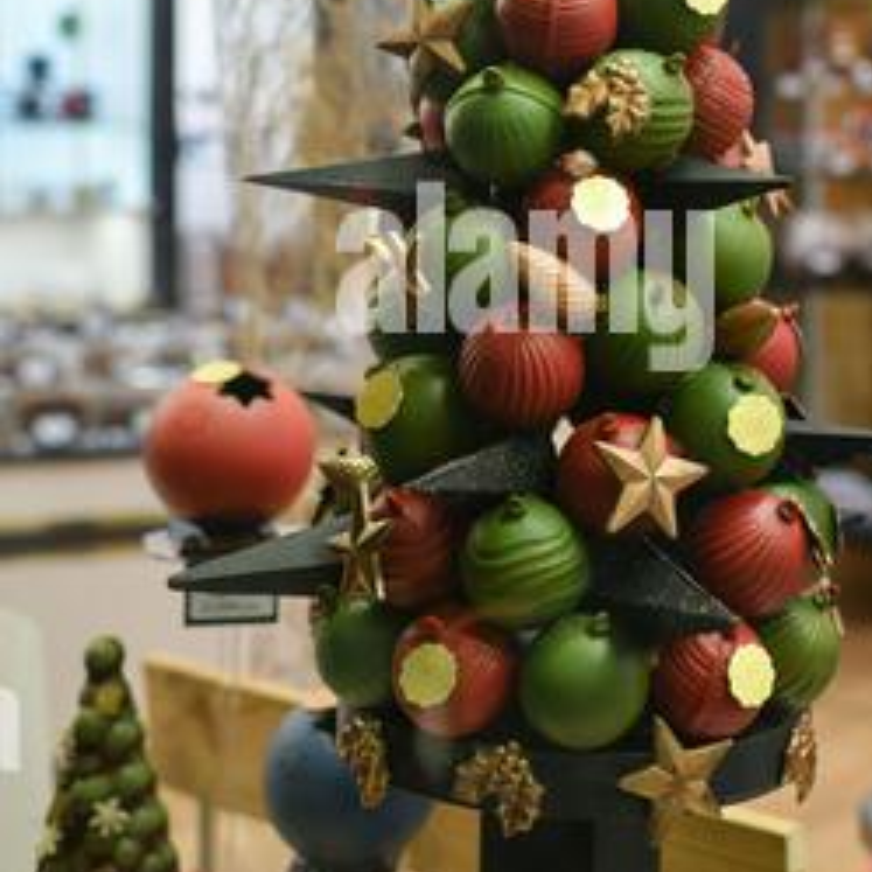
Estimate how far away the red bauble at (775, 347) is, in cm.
129.8
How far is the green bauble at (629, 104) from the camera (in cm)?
118.9
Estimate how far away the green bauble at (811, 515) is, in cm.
128.7
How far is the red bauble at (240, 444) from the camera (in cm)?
163.5
